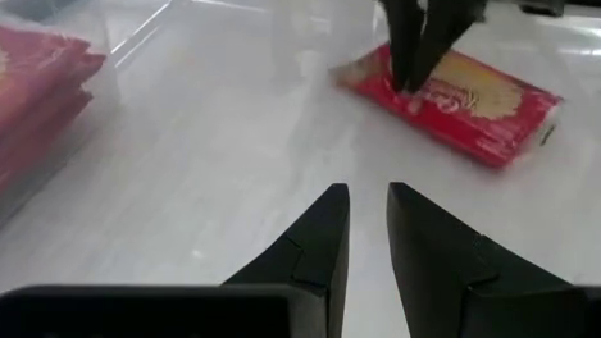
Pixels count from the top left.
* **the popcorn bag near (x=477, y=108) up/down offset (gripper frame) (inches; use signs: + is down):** 1.1
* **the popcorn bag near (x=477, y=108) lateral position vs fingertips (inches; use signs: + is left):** -3.8
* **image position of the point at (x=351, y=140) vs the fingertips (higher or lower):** higher
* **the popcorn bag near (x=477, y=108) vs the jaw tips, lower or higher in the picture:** higher
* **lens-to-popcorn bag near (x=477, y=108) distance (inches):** 11.9
